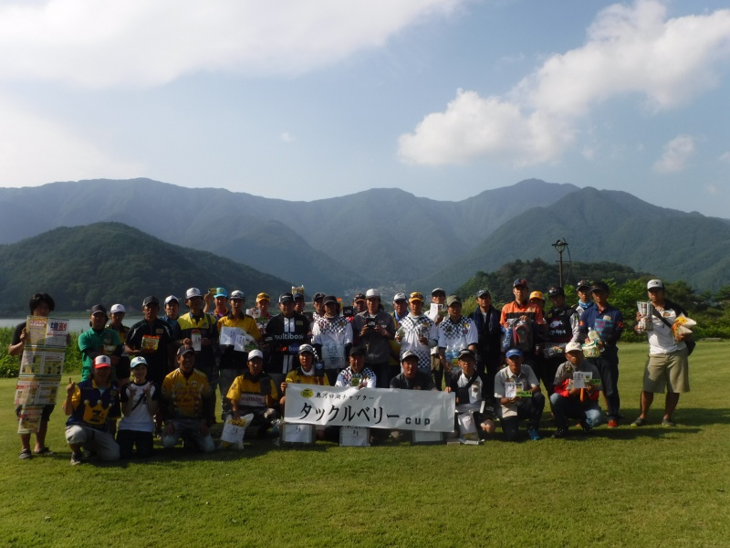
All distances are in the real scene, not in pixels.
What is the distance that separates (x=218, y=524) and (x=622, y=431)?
5612 mm

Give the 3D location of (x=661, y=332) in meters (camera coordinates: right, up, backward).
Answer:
(4.35, -0.86, -8.12)

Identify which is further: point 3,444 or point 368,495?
point 3,444

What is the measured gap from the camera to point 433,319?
332 inches

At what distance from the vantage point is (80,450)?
6867 millimetres

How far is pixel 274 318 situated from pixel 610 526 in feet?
18.1

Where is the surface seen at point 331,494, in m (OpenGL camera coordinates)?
(-0.33, -2.18, -5.47)

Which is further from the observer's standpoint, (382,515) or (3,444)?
(3,444)

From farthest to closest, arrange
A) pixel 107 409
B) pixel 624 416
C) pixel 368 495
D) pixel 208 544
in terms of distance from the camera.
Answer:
pixel 624 416
pixel 107 409
pixel 368 495
pixel 208 544

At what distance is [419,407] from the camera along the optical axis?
25.1 feet

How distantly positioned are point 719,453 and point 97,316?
26.1ft

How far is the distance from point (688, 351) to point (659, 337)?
1.42 feet

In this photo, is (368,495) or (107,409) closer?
(368,495)

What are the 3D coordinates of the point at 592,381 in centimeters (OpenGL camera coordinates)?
(315, -148, -764)

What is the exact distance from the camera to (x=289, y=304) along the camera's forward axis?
27.9 feet

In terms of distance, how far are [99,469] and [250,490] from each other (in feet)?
6.89

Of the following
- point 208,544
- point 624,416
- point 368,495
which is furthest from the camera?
point 624,416

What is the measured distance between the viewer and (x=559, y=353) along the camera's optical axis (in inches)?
325

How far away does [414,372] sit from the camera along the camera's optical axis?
7945 mm

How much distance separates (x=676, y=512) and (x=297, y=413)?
15.6 ft

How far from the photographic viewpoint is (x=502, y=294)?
194 feet

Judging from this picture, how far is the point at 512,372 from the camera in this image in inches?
305

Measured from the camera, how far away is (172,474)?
6.21m
